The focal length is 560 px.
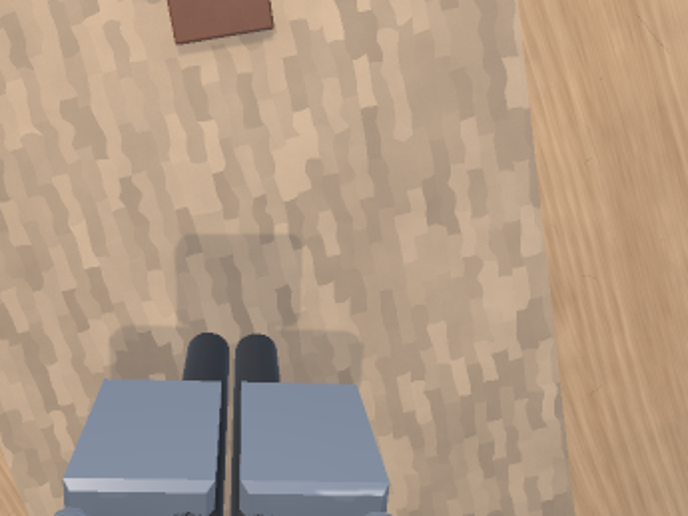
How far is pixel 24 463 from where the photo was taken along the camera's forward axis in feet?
1.177

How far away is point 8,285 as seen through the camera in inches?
12.29

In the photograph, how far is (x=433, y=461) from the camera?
402mm

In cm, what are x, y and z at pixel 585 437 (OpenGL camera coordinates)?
(15.3, -11.3, -41.4)

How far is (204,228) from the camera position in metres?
0.318

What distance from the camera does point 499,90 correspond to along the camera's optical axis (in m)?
0.315

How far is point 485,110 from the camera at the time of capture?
31.8 centimetres

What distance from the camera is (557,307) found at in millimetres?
374

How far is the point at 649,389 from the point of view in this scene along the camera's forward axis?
0.406 metres

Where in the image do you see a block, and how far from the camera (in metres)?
(220, 8), 0.259 metres
